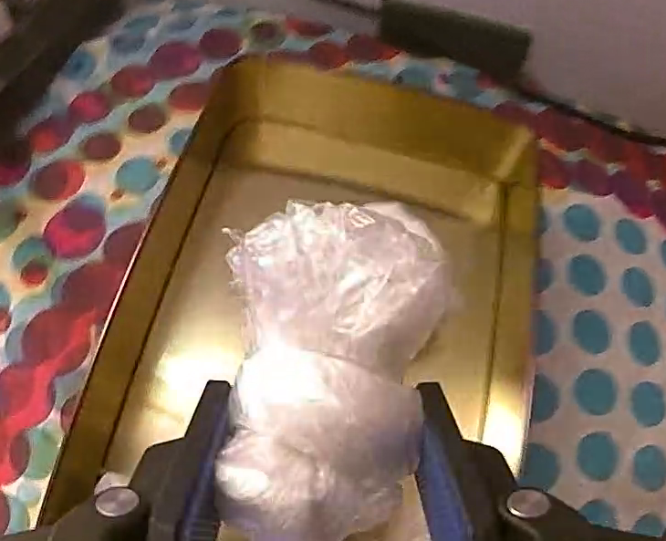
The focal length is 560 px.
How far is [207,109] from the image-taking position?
9.34 inches

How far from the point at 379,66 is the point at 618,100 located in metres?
0.17

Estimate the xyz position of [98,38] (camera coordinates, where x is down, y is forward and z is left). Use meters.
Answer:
(-0.147, 0.314, 0.150)

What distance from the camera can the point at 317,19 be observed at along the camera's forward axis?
346 mm

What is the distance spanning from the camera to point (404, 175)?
0.954 feet

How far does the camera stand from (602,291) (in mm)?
278

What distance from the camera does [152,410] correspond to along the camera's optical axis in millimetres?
225

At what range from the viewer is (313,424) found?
0.10 meters

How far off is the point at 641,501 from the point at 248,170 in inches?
10.31

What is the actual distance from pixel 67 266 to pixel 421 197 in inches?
7.21

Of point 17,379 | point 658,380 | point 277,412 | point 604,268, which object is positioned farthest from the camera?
point 604,268

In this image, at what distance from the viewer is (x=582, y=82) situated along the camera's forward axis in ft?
1.13

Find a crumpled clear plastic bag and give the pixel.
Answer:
[330, 338]

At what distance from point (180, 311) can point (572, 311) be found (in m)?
0.19

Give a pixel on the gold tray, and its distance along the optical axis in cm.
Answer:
(517, 200), 26.1 cm

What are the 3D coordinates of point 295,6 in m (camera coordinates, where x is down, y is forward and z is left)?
(-0.175, 0.343, 0.025)

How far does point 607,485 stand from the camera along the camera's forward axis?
0.23 metres

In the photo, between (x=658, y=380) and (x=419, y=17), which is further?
(x=419, y=17)

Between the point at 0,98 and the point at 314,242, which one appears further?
the point at 0,98
